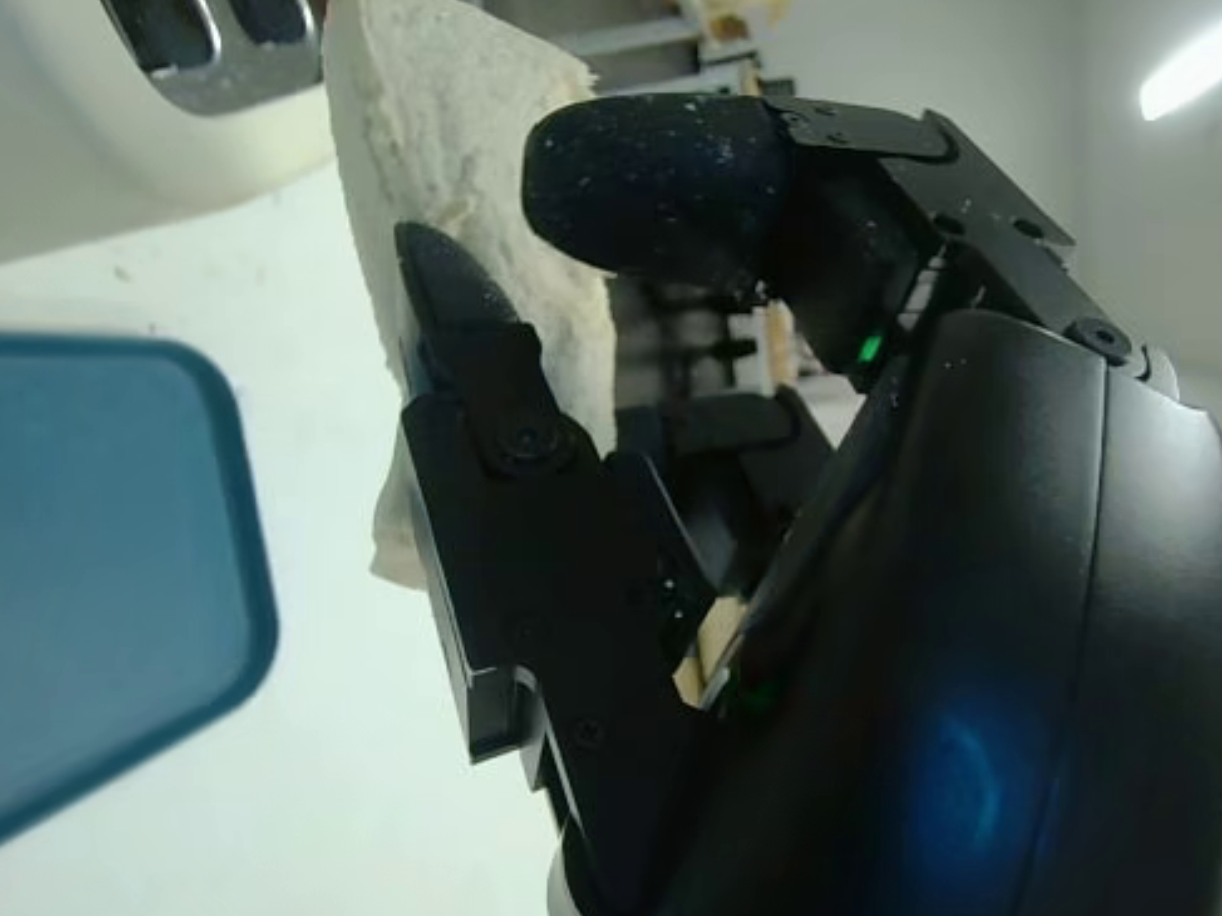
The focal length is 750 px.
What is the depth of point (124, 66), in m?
0.150
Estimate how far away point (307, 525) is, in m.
0.419
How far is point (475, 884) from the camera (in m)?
0.570
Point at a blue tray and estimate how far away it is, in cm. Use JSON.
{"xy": [104, 608], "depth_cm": 30.1}
